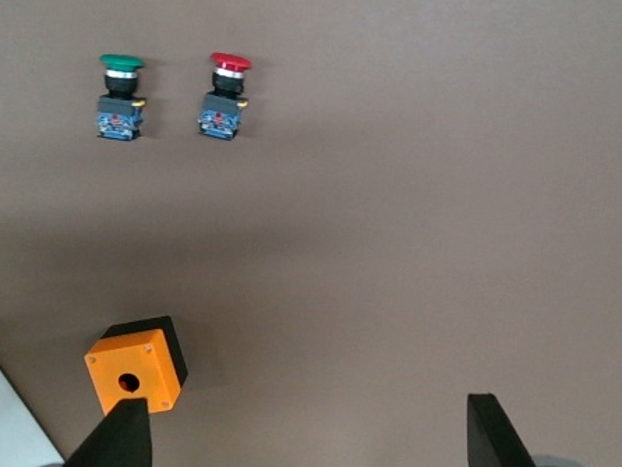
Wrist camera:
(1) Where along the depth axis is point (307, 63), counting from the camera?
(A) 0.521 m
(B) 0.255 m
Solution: A
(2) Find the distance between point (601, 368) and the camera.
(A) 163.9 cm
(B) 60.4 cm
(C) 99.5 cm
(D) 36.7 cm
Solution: B
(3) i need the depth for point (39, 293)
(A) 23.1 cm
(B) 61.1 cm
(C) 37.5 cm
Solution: B
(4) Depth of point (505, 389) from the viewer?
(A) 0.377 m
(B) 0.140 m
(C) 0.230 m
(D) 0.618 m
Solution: D
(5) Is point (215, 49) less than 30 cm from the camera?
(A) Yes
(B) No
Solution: B
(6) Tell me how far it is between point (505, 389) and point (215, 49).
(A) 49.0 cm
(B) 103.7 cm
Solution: A
